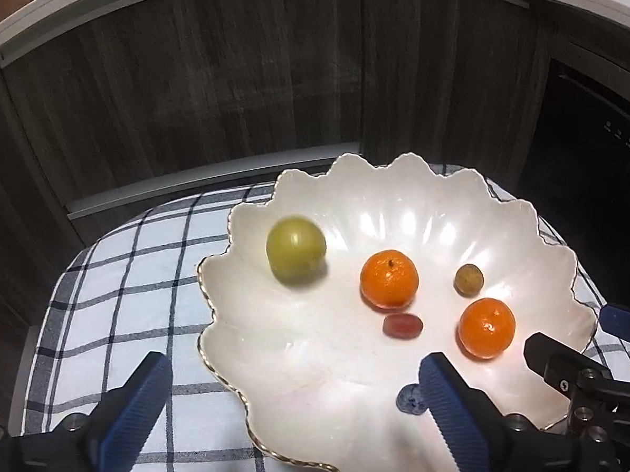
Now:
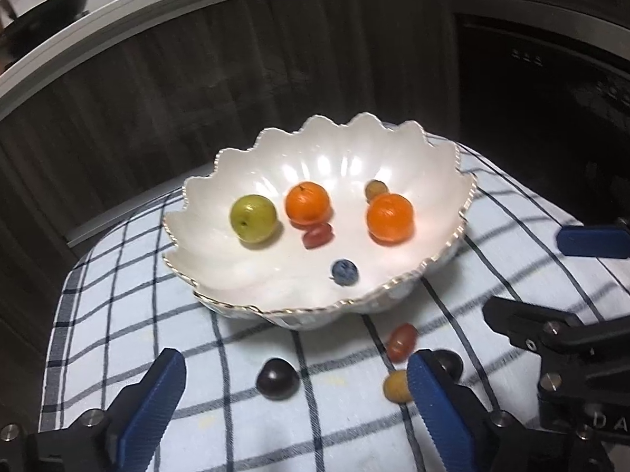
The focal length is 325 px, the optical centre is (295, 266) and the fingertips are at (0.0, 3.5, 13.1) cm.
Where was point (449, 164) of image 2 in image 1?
[564, 278]
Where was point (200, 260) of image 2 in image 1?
[237, 329]
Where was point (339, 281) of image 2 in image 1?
[406, 408]
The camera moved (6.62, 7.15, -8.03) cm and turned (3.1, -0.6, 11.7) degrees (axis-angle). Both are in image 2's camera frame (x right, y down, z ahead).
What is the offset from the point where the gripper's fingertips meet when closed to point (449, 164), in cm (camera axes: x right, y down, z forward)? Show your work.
In image 1: (564, 278)
Lens distortion: too large to triangulate
Depth ≈ 27.1 cm
Right of the camera ≈ 14.4 cm
Down from the camera ≈ -9.6 cm
From the fingertips = (right, down, depth) - fingertips = (14.4, -9.6, 27.1) - (0.0, 3.5, 13.1) = (14.4, -13.1, 14.0) cm
Between the fingers? no
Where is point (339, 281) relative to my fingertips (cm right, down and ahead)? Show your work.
In image 1: (406, 408)
Lens distortion: too large to triangulate
Depth ≈ 26.4 cm
Right of the camera = (x - centre x) × depth / focal length = (339 - 295) × 26.4 / 325 = 3.6 cm
Down from the camera = (y - centre y) × depth / focal length = (281 - 266) × 26.4 / 325 = 1.2 cm
From the fingertips = (right, down, depth) - fingertips = (3.6, 1.2, 26.4) - (0.0, 3.5, 13.1) = (3.6, -2.3, 13.3) cm
Between the fingers? no
